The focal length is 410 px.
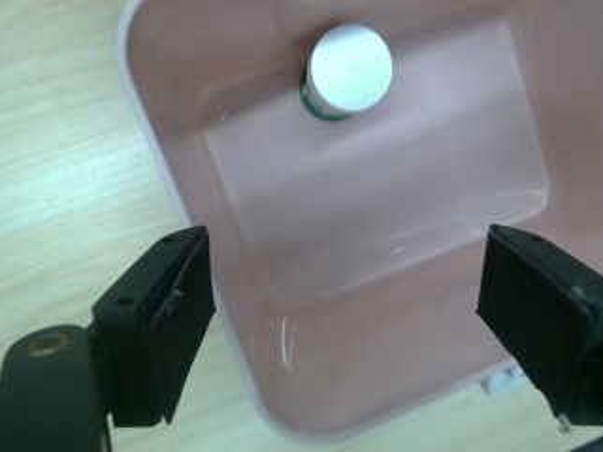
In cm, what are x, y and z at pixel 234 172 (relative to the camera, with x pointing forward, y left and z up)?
(24.8, 4.0, 3.2)

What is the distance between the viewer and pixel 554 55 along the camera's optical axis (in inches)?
9.38

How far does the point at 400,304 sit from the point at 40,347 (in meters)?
0.195

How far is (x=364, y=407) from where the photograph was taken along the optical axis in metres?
0.147

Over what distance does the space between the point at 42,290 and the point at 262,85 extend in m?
0.178

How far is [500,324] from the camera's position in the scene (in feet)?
0.305

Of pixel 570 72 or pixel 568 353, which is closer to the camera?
pixel 568 353

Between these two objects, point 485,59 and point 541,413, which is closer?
point 485,59

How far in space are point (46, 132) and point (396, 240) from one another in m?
0.218

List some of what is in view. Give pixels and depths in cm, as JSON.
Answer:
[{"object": "green-edged label", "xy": [347, 66], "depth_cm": 19.3}]

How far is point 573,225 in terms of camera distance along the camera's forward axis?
0.243m

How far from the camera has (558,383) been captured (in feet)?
0.243

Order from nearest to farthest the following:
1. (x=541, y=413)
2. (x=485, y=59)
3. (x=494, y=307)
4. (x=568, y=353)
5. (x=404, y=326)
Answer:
(x=568, y=353) → (x=494, y=307) → (x=404, y=326) → (x=485, y=59) → (x=541, y=413)

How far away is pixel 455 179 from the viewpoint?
0.265 m

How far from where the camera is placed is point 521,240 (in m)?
0.090

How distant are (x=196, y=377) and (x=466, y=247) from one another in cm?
19.5

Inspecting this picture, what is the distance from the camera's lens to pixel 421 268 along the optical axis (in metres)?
0.266

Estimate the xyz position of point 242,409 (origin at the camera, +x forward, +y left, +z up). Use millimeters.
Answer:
(268, 39, -121)
